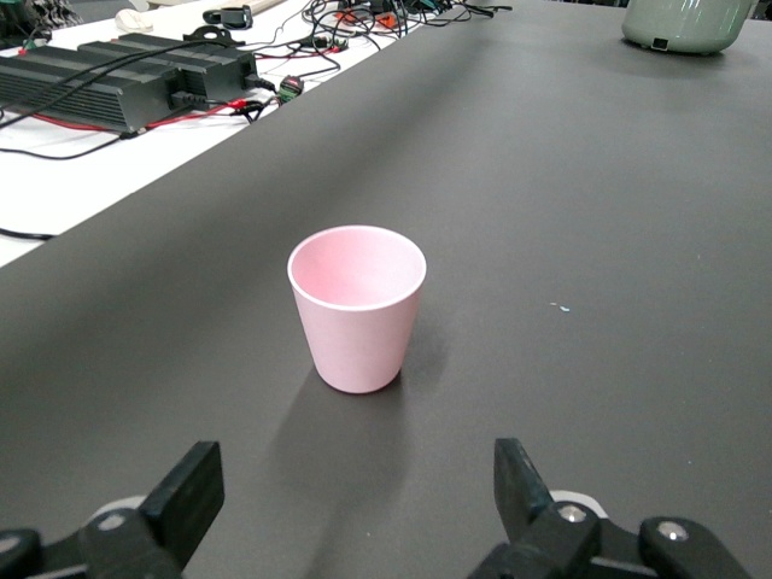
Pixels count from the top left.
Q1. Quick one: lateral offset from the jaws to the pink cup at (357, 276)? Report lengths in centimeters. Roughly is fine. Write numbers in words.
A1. One centimetre to the left.

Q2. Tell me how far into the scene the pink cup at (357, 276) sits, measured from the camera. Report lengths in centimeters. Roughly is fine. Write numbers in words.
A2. Thirty centimetres.

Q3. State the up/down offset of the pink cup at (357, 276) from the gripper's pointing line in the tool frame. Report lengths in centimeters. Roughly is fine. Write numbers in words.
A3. Six centimetres up.

